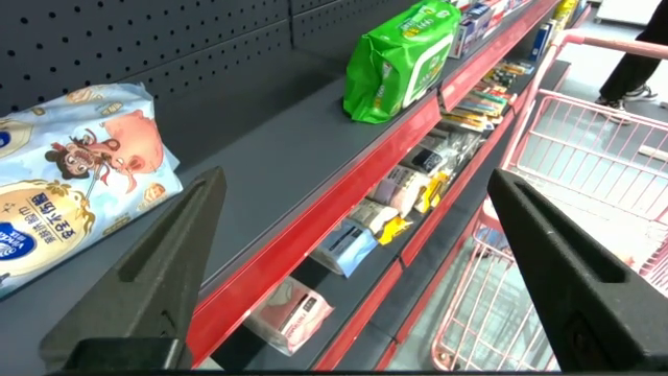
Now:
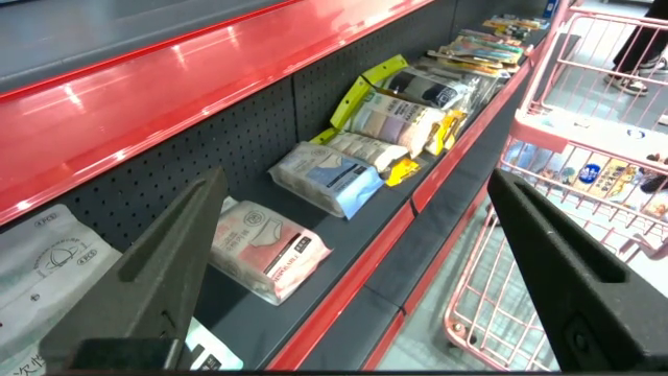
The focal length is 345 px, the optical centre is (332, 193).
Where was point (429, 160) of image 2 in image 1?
[417, 218]
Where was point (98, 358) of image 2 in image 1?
on the gripper
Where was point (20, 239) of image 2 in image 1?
hidden
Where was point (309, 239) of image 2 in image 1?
[315, 300]
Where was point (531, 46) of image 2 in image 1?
[515, 95]
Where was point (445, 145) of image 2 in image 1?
[431, 203]
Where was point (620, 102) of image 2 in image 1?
[605, 130]
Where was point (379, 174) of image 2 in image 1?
[373, 235]
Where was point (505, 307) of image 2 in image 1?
[488, 335]
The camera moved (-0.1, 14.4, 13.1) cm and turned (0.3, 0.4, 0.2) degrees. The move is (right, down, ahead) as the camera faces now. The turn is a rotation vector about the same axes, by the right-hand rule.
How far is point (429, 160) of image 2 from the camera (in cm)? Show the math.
In image 1: (417, 218)
Lens distortion: small
With the camera's turn undone = (417, 218) rotated by (-0.3, -0.4, -0.2) degrees = (415, 219)
Shift in y = 219 − 160 = 59 px
Pixels from centre = 219 − 193 = 26 px
Depth = (focal length × move down − pixels from centre × move ahead) / shift = (345 × 14.4 − 26 × 13.1) / 59 = (4968 − 340.6) / 59 = 4627.4 / 59 = 78.4 cm
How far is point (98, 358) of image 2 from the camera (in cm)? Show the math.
In image 1: it moves with the camera, so can't triangulate
Depth by eye ≈ 6.3 cm
